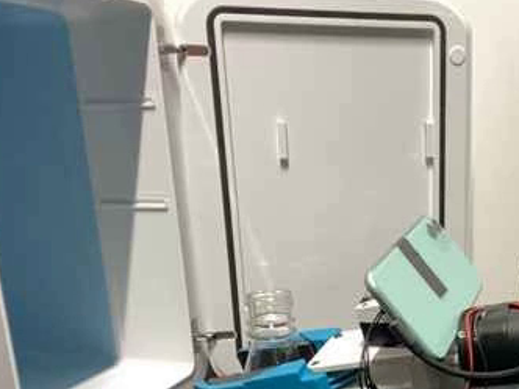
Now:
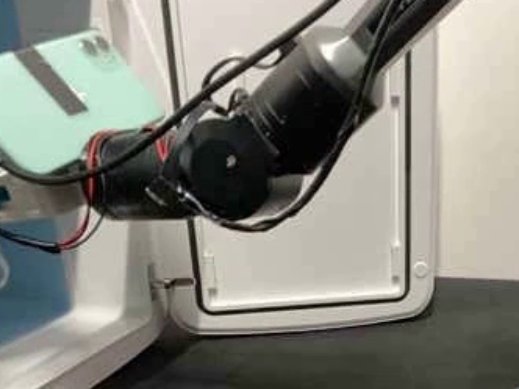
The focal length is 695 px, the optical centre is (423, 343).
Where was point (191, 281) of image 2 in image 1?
[232, 334]
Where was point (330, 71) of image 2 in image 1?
moved
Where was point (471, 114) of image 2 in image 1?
[503, 171]
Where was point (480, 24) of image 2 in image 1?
[513, 86]
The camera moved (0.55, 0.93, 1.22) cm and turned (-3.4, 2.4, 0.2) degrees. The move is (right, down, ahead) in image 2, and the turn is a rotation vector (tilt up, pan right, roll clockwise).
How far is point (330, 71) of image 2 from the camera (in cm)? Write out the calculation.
In image 1: it moved, so can't triangulate
Depth ≈ 40.7 cm
